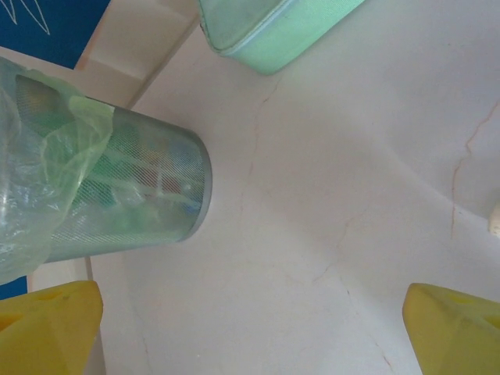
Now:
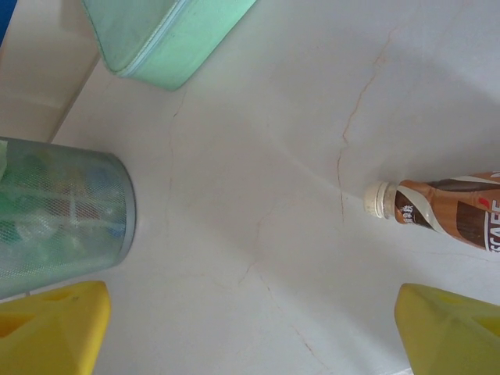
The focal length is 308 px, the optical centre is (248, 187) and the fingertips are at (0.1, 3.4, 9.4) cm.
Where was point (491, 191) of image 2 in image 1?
out of view
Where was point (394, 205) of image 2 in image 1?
out of view
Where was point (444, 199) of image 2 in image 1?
out of view
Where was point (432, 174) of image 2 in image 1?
out of view
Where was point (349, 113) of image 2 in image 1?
[478, 121]
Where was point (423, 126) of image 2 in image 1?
out of view
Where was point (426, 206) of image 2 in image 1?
out of view
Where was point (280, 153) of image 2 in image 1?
[383, 154]
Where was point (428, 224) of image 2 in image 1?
out of view
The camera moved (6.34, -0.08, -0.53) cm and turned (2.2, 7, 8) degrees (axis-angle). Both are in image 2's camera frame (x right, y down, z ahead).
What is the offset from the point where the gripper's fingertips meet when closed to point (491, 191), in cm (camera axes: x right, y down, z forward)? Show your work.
In image 1: out of view, so can't triangulate
Depth by eye ~ 20.3 cm
Right of the camera ~ 16.2 cm
Down from the camera ~ 0.3 cm
From the fingertips = (right, down, depth) - fingertips = (16.2, 0.3, 20.3) - (0.1, 3.4, 9.4) = (16.1, -3.1, 10.9) cm
Between the fingers? no
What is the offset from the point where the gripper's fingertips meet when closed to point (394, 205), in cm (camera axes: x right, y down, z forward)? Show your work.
In image 1: out of view, so can't triangulate
Depth by eye ~ 24.9 cm
Right of the camera = (x - centre x) * depth / focal length = (394 - 248) * 24.9 / 308 = 11.8 cm
Down from the camera = (y - centre y) * depth / focal length = (205 - 187) * 24.9 / 308 = 1.5 cm
From the fingertips = (right, down, depth) - fingertips = (11.8, 1.5, 24.9) - (0.1, 3.4, 9.4) = (11.7, -1.9, 15.5) cm
Between the fingers? no
